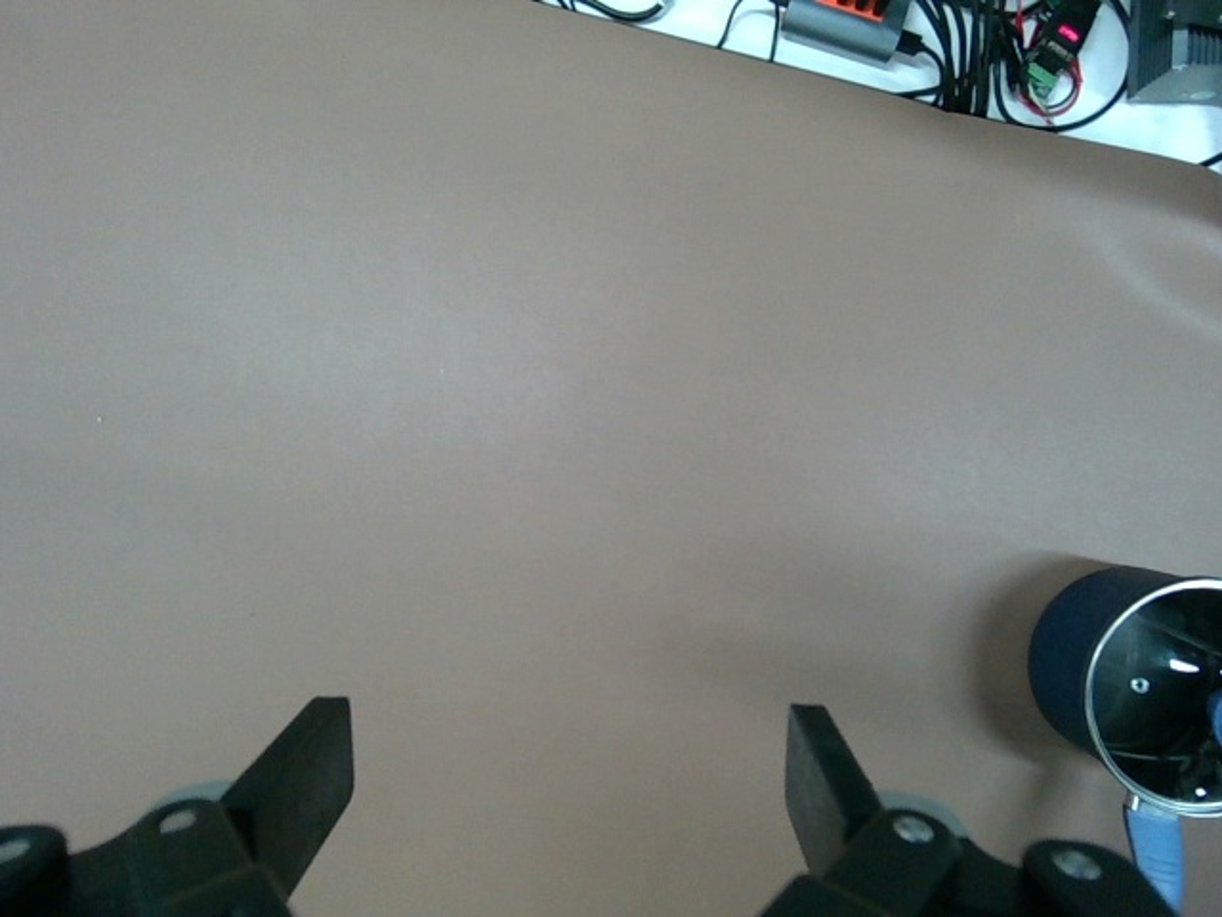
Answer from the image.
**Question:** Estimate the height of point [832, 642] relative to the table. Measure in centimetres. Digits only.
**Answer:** 0.0

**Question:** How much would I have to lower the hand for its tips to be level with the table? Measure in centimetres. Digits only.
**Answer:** 44.8

